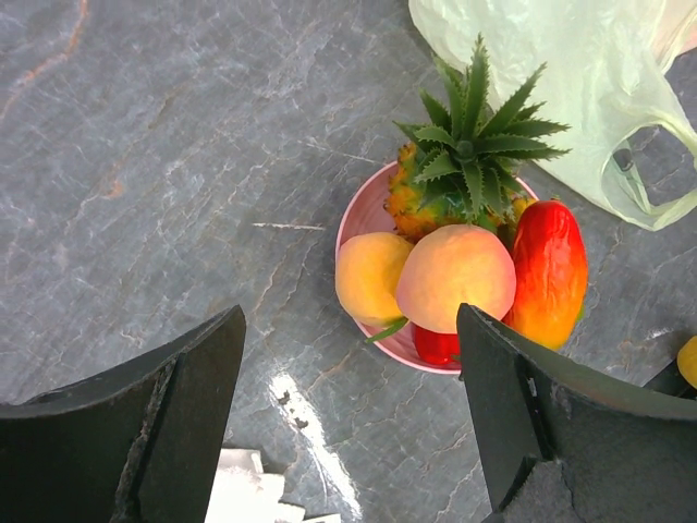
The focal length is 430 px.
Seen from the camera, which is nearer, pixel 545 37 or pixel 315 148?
pixel 545 37

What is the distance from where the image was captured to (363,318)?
1.090ft

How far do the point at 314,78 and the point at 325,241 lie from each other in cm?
16.7

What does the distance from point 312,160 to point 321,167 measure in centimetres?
1.2

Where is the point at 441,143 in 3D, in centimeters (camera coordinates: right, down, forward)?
(5.1, -7.0, 24.8)

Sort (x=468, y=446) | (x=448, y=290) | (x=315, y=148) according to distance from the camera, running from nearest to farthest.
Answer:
(x=448, y=290), (x=468, y=446), (x=315, y=148)

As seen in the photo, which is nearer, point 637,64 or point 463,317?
point 463,317

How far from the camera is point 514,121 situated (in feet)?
0.781

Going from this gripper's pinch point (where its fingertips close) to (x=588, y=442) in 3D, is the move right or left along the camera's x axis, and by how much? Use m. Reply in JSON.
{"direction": "right", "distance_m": 0.038}

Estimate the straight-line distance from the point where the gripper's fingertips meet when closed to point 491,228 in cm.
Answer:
17.7

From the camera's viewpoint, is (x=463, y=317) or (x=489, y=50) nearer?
(x=463, y=317)

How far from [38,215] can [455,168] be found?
38.4cm

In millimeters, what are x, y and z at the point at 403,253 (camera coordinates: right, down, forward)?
(37, -7, 324)

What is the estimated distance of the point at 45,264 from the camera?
387mm

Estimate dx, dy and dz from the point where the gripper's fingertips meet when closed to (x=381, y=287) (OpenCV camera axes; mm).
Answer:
(21, -1, 164)

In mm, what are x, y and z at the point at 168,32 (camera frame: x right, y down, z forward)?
(-190, -235, 430)

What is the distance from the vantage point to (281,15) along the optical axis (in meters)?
0.437

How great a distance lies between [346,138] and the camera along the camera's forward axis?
0.418 metres

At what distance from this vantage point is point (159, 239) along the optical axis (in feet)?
1.295

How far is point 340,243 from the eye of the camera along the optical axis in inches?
14.55

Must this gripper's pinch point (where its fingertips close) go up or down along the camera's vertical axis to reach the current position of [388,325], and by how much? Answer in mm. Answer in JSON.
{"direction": "down", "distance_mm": 29}

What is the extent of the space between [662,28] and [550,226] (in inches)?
12.98

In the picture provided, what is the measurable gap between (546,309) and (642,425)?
0.784ft

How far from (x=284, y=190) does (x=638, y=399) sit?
36.7 cm

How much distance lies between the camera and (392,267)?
0.316 metres

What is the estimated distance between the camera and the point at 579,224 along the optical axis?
16.25 inches

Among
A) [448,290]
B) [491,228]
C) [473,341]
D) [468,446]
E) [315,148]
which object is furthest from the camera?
[315,148]
